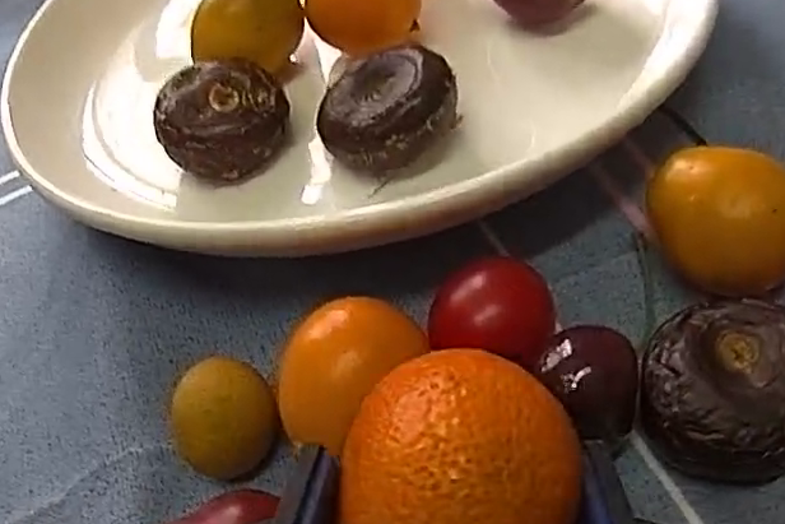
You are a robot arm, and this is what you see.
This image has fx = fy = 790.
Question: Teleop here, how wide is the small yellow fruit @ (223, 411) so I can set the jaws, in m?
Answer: 0.027 m

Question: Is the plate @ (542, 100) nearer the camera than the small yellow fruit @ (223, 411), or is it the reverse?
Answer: The small yellow fruit

